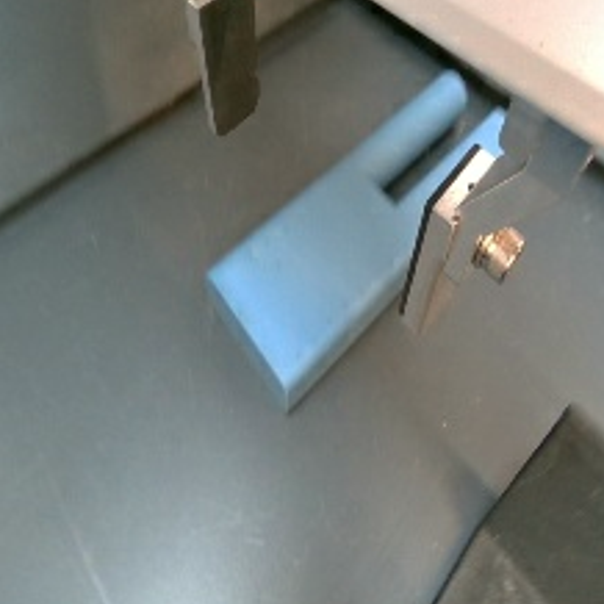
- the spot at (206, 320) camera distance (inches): 7.2
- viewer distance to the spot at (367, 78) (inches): 9.8
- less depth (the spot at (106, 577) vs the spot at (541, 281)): spot at (106, 577)
